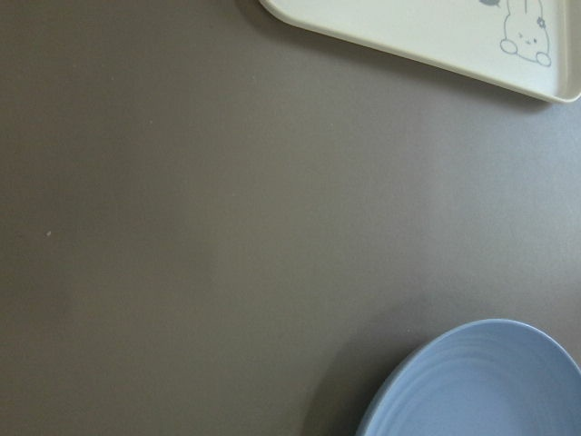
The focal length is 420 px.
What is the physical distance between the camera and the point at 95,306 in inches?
8.55

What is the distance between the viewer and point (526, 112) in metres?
0.35

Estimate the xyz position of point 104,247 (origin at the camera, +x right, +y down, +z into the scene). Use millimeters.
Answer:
(-98, 14, 222)

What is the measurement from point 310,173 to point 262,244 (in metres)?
0.06

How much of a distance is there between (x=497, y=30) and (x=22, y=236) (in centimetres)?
37.1

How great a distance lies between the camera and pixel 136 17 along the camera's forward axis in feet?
0.79

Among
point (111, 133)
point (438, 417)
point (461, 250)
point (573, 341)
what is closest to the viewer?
point (111, 133)

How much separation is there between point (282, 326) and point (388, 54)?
20.5 cm

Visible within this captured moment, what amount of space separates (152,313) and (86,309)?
0.03m

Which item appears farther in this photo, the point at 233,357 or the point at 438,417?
the point at 438,417

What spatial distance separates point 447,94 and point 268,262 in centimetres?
19.1

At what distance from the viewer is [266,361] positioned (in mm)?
248

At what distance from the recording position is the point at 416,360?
0.26m

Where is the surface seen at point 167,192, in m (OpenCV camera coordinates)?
(-0.069, -0.016, 0.236)

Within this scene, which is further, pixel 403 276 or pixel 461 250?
pixel 461 250

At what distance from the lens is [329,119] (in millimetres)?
280

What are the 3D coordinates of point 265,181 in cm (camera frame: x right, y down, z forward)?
(-1.6, -2.4, 25.9)

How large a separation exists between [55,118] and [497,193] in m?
0.31

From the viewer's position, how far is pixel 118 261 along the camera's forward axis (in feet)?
0.73

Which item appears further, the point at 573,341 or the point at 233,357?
the point at 573,341

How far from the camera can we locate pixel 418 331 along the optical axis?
0.29 m

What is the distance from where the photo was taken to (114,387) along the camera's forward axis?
21.7cm

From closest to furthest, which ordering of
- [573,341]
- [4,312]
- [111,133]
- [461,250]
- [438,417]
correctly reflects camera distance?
[4,312]
[111,133]
[438,417]
[461,250]
[573,341]
